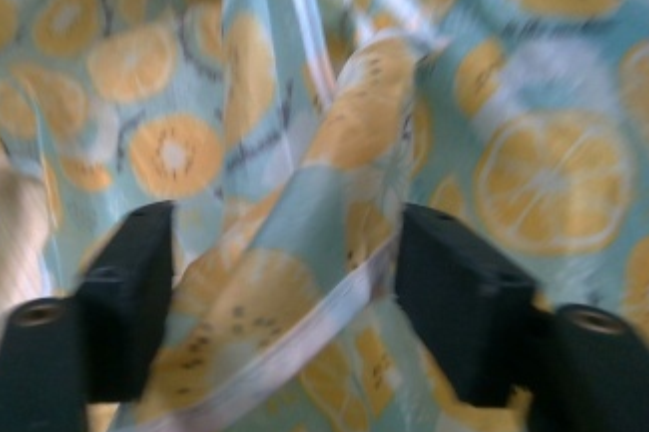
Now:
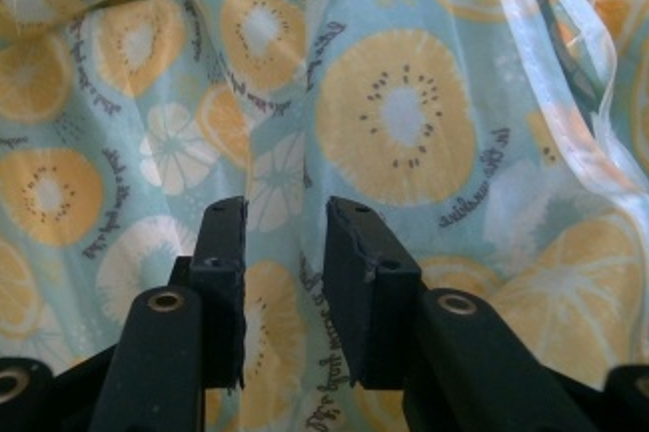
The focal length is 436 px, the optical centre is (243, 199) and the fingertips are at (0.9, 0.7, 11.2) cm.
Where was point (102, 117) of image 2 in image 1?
[198, 80]
